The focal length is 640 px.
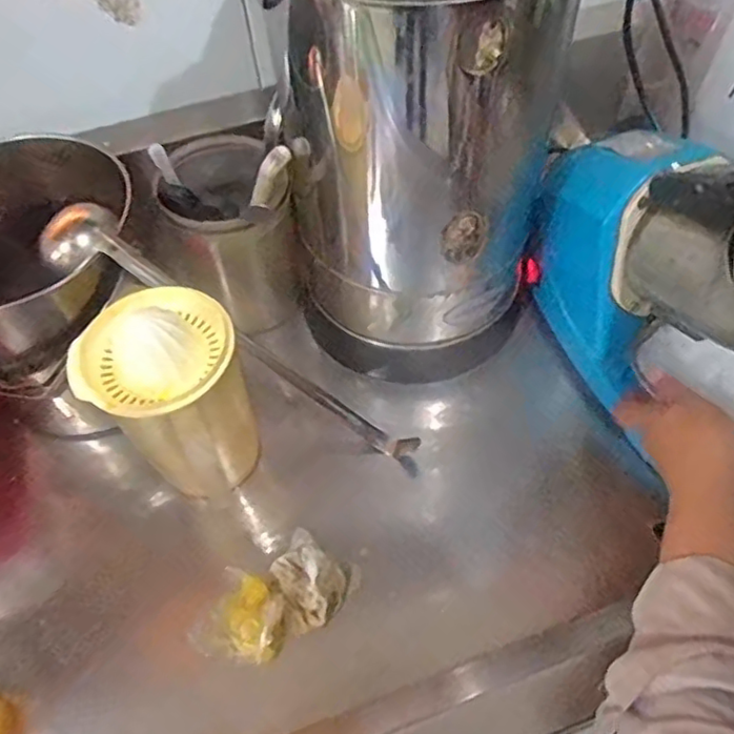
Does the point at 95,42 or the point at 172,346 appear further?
the point at 95,42

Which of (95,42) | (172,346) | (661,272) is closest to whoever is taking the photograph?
(172,346)

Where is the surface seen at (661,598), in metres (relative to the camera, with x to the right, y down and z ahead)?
(0.178, 0.140, 0.390)

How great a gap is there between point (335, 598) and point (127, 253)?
32.3 centimetres

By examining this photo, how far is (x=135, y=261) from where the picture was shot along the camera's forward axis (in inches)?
19.96

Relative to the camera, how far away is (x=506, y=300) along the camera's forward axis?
24.44 inches

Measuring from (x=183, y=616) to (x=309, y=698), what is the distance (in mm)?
143

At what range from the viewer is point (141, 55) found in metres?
0.593

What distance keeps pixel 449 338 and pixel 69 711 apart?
44.3cm

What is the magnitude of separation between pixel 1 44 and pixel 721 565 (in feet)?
2.224

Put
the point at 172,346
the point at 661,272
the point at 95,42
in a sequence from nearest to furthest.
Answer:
the point at 172,346
the point at 661,272
the point at 95,42

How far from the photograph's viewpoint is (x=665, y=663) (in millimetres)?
355

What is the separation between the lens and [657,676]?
354 millimetres

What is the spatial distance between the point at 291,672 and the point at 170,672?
0.390ft

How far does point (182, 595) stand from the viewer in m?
0.629

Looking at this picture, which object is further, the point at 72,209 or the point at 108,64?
the point at 108,64

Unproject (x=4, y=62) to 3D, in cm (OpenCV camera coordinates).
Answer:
(-31.6, -26.5, 56.1)

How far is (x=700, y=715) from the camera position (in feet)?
1.115

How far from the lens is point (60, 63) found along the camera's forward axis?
57.5cm

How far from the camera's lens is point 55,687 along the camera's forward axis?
49.0 cm

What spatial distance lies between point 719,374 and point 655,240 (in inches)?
5.12

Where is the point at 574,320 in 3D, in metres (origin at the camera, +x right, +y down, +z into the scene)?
(0.200, -0.045, 0.620)
